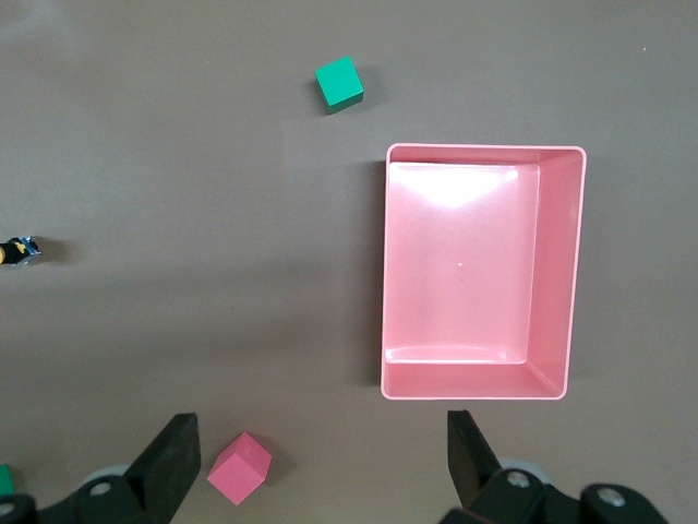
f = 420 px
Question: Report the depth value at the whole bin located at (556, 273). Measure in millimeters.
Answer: ~566 mm

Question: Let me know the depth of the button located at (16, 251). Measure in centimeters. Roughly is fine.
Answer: ~57 cm

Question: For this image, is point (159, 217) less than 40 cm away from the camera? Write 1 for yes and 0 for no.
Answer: 0

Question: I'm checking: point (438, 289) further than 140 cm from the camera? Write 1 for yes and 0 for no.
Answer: 0

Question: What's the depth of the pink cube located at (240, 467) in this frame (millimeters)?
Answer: ~601 mm

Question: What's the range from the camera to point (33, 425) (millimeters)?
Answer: ~656 mm

